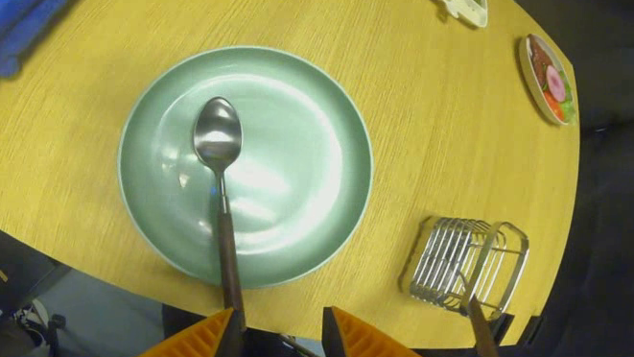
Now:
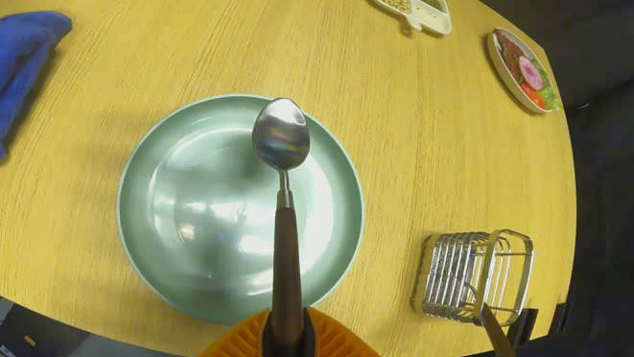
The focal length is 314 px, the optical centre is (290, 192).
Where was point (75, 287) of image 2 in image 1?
[61, 219]
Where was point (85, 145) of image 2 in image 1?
[100, 74]
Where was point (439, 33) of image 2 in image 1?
[475, 25]
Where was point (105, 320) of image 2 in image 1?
[87, 258]
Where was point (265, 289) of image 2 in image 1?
[256, 249]
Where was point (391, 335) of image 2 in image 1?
[373, 311]
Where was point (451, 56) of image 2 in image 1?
[481, 49]
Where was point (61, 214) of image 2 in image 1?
[61, 141]
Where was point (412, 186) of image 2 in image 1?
[422, 165]
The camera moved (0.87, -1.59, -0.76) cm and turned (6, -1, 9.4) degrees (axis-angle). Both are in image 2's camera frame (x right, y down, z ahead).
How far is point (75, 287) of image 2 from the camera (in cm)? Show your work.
In image 1: (61, 219)
Lens distortion: too large to triangulate
Estimated depth ≈ 20.4 cm
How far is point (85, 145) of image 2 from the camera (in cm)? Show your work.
In image 1: (100, 74)
Lens distortion: too large to triangulate
Estimated depth ≈ 23.1 cm
